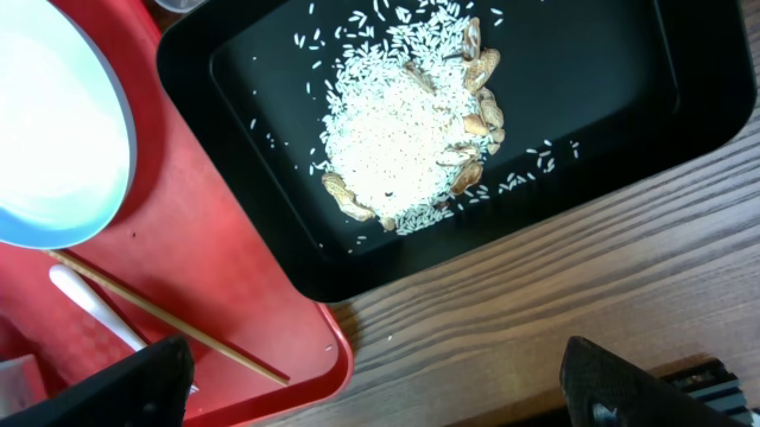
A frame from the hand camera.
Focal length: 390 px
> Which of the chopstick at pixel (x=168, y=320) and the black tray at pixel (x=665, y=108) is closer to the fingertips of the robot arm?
black tray
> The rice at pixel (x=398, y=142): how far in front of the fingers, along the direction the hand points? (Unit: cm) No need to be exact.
17
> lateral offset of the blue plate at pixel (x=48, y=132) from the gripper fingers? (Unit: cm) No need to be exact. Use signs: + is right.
-23
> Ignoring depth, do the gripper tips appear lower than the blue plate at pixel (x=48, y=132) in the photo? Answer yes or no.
yes
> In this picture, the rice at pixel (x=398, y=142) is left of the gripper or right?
right
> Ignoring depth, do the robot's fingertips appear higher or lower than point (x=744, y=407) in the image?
higher
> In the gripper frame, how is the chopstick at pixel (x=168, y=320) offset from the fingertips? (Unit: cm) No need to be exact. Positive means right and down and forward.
-17, 14, 18
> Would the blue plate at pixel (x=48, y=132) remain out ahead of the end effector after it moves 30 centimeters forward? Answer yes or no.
no
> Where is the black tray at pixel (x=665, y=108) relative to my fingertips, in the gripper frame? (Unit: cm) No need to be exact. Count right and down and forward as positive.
17, -3, 16
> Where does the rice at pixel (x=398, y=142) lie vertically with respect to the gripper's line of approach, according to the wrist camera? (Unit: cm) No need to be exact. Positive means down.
-1
